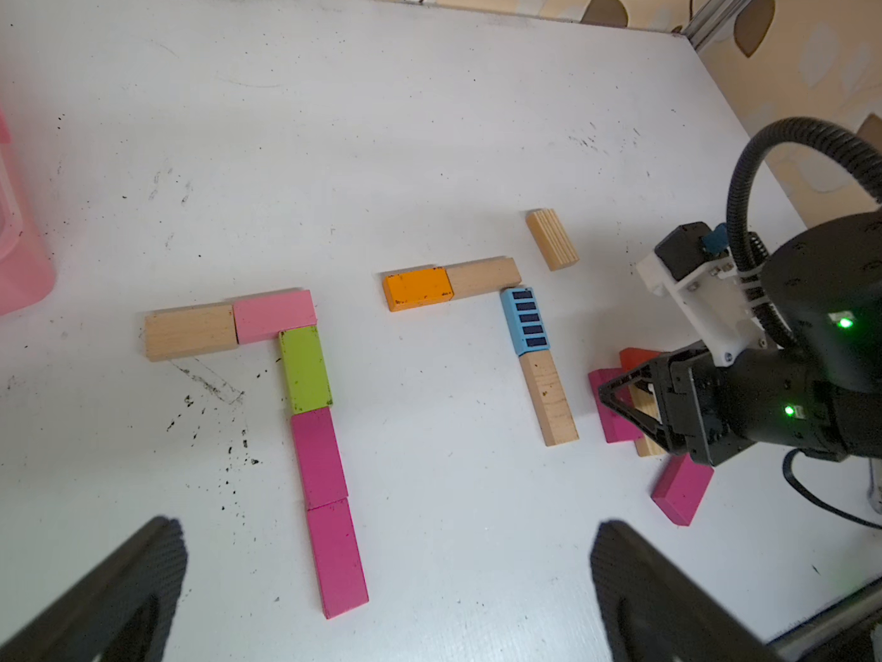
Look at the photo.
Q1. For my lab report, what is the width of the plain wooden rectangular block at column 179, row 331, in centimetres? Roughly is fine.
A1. The plain wooden rectangular block at column 179, row 331: about 3 cm.

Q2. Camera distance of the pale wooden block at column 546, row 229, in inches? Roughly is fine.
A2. 17 in, roughly.

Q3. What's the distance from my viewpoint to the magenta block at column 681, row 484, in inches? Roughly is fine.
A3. Depth: 14 in.

